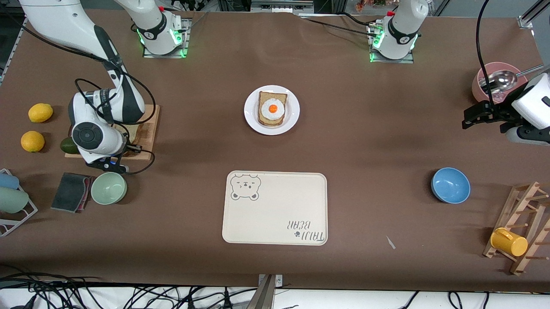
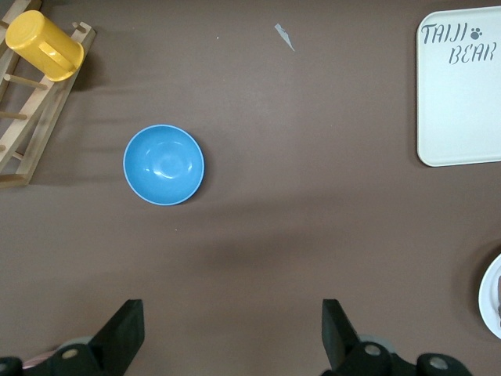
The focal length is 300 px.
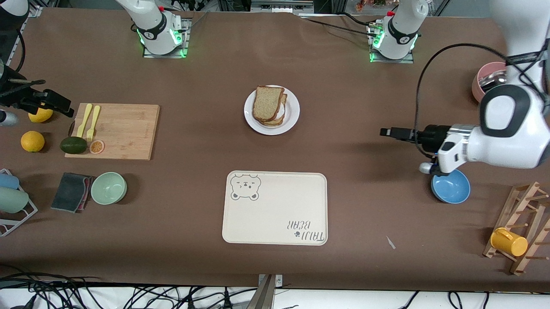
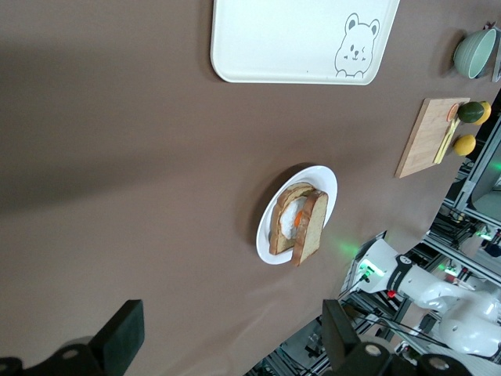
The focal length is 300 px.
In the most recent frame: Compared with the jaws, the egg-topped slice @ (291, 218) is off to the right.
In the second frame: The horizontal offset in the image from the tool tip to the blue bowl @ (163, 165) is 151 mm to the left.
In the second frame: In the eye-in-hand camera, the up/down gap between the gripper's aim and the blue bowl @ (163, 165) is 75 mm up.
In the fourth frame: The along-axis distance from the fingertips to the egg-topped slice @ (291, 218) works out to 414 mm.
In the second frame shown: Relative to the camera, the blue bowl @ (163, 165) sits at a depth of 542 mm.
